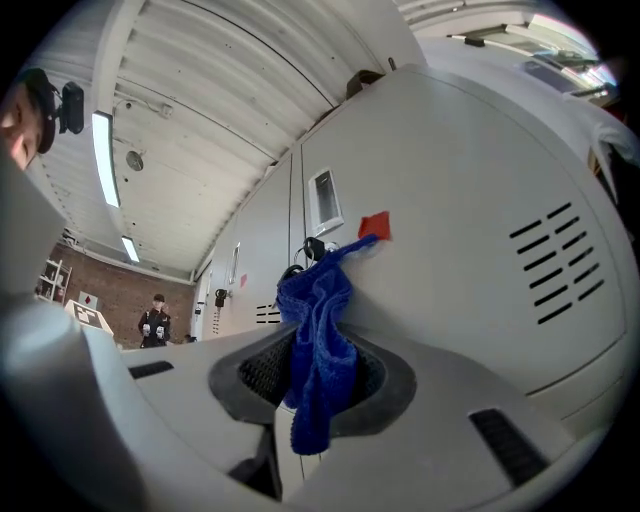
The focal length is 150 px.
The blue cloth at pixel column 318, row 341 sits 9 cm from the camera.
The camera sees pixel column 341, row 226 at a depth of 15 cm.
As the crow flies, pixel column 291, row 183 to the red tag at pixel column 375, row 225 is 20 cm.
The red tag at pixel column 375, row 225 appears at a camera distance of 13 cm.
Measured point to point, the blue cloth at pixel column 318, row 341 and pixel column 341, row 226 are 11 cm apart.
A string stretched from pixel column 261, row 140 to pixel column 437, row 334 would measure 164 cm.
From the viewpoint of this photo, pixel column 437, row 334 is 8 cm away.
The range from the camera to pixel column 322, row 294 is 11 cm.
